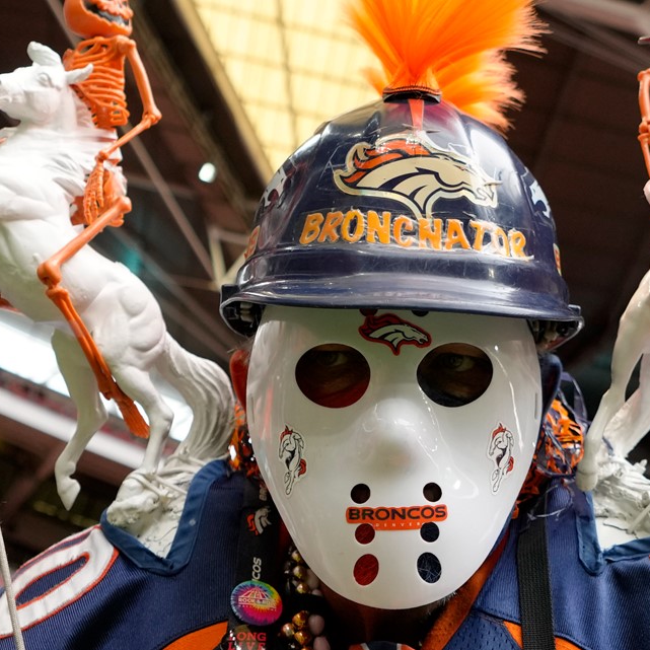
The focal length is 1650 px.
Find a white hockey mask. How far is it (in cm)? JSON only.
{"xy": [392, 441], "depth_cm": 114.3}
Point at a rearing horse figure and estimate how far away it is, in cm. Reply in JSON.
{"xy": [33, 237], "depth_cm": 124.9}
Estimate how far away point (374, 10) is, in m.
1.31
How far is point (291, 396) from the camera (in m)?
1.20
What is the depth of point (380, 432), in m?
1.15
